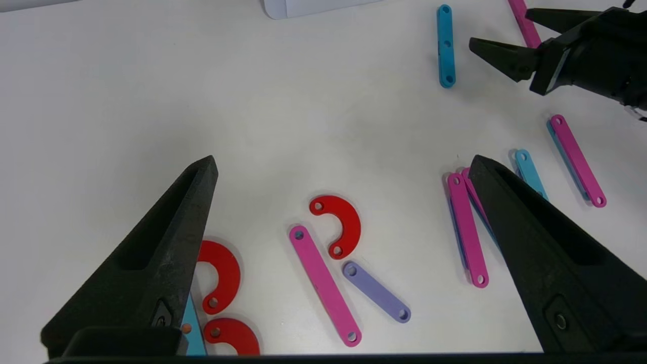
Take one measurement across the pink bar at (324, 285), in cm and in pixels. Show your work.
Actual size ≈ 13.2 cm
Endpoints: (294, 227), (356, 345)
Size in the image = √((356 − 294)² + (345 − 227)²) = 133 px
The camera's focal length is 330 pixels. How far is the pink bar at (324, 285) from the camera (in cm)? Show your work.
Distance = focal length × actual size / size in the image = 330 × 13.2 / 133 = 32.8 cm
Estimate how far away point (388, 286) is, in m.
0.347
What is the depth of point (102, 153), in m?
0.325
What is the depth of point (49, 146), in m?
0.318
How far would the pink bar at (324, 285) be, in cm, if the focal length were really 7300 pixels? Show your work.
Distance = focal length × actual size / size in the image = 7300 × 13.2 / 133 = 724.5 cm
